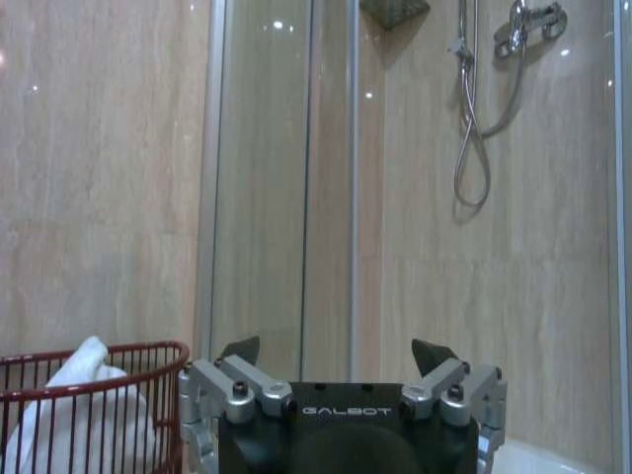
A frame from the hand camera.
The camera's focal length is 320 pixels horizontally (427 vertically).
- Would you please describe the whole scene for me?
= The photo shows a bathroom shower area with shiny beige walls, glass panels in metal frames, and a shower hose hanging from a chrome fixture. A reddish-brown basket with white fabric in it stands at the lower left. A black and silver robot gripper reaches in from the bottom edge.
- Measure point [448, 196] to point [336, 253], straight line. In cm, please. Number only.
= 85.9
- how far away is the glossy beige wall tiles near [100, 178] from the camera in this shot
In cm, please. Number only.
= 71.0
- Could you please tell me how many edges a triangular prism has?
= A triangular prism has nine edges.
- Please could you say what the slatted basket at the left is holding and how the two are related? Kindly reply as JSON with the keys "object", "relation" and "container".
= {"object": "white cloth", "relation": "in", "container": "reddish-brown basket"}
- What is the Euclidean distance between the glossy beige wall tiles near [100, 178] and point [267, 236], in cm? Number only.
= 38.2
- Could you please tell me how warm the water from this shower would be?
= I can't tell the water's temperature from a photo.
